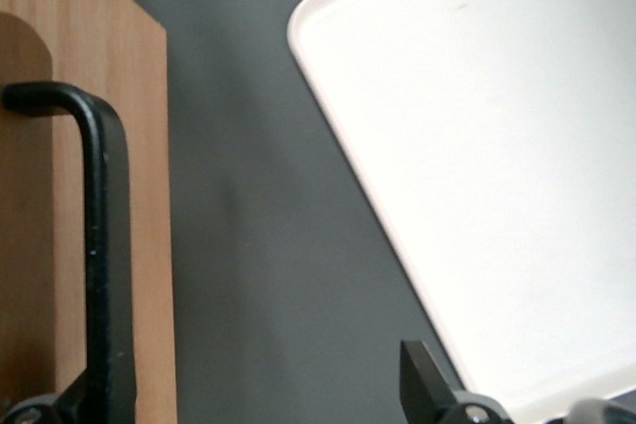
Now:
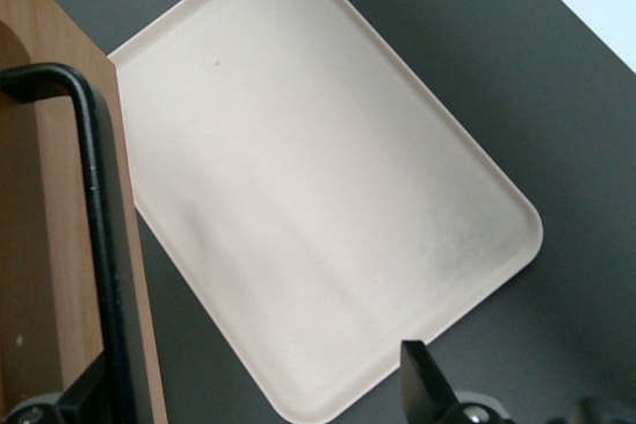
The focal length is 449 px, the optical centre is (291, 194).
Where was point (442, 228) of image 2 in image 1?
out of view
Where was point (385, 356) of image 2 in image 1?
[608, 372]
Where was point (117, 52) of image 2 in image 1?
out of view
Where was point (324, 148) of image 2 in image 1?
[580, 128]
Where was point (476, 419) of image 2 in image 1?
on the gripper
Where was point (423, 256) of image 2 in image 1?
out of view
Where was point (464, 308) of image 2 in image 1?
out of view
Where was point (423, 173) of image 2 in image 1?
out of view
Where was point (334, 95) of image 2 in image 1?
[606, 66]
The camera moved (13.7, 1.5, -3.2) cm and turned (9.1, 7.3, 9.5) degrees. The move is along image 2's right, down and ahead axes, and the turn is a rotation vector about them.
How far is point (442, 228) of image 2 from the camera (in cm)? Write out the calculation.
Match in image 1: out of view, so can't triangulate
Depth: about 37.3 cm
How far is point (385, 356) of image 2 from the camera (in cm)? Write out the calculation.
Match in image 1: (608, 372)
Lens distortion: small
Corrected for the turn = (608, 372) rotated by (-9.1, -7.3, -9.5) degrees = (576, 390)
Parallax in x = 576 - 385 = 191 px
Pixels from centre = 576 - 291 = 285 px
Depth = (focal length * move right - pixels from centre * move ahead) / parallax = (449 * 13.7 - 285 * (-3.2)) / 191 = (6151.3 - (-912)) / 191 = 7063.3 / 191 = 37.0 cm
